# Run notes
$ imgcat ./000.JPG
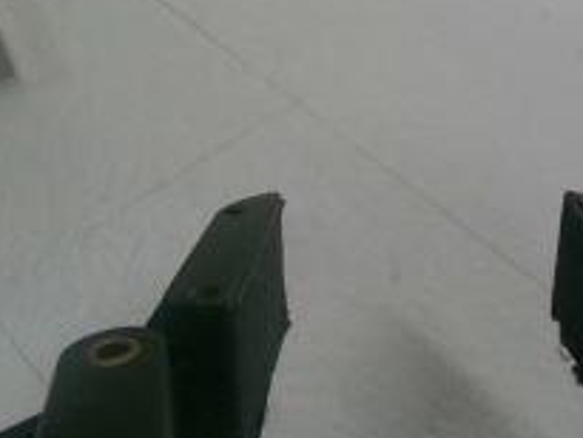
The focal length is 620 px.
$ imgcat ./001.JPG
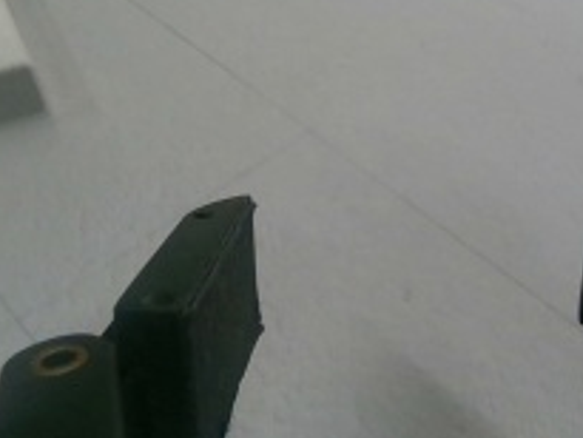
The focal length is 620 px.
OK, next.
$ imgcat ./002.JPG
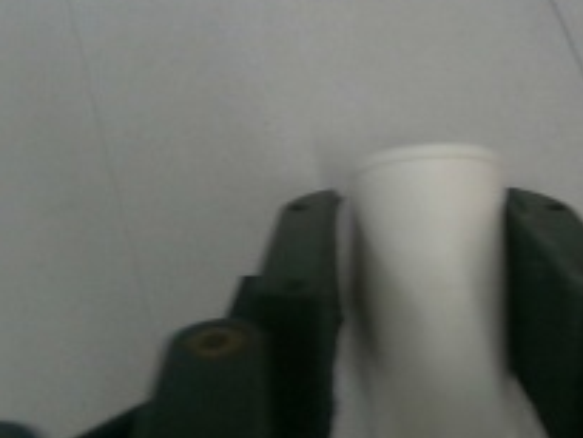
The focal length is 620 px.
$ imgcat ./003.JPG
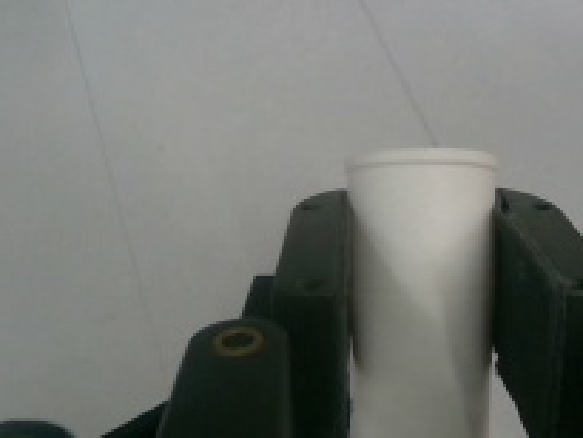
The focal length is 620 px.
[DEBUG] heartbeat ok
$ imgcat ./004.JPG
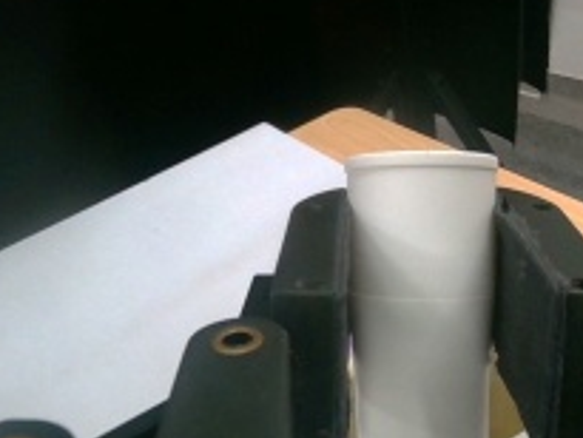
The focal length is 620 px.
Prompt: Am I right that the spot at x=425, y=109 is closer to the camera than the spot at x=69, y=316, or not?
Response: no

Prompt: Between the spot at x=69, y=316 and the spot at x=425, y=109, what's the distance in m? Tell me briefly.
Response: Somewhere around 1.213 m.

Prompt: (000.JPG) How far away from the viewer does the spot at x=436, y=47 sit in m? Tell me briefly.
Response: 0.193 m from the camera.

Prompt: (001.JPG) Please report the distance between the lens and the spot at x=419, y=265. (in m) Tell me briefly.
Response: The depth is 0.156 m.

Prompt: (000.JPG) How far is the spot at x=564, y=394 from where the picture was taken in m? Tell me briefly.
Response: 0.125 m.

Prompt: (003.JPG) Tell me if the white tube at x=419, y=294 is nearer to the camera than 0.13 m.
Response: yes

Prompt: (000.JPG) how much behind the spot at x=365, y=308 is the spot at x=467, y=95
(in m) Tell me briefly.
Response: It's 0.043 m deeper.

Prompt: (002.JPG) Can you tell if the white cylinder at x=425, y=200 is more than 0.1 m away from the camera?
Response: no

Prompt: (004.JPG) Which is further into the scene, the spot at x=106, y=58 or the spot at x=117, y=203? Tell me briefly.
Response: The spot at x=106, y=58.

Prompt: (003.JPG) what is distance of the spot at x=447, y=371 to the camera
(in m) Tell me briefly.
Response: The spot at x=447, y=371 sits about 0.084 m away.

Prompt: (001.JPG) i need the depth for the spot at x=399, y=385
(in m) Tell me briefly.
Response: Around 0.137 m.

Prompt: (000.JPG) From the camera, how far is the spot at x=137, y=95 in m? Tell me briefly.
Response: 0.178 m from the camera.

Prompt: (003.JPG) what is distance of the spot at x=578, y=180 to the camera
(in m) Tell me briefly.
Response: I'd estimate 0.171 m.

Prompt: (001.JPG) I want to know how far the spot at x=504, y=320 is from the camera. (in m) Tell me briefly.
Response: 0.146 m or so.

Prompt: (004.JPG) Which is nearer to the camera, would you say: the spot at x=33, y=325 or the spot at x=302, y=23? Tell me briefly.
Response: Going with the spot at x=33, y=325.

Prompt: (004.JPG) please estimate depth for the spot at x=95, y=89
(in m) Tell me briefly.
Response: About 0.826 m.

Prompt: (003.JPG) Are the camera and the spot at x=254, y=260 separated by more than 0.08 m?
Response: yes

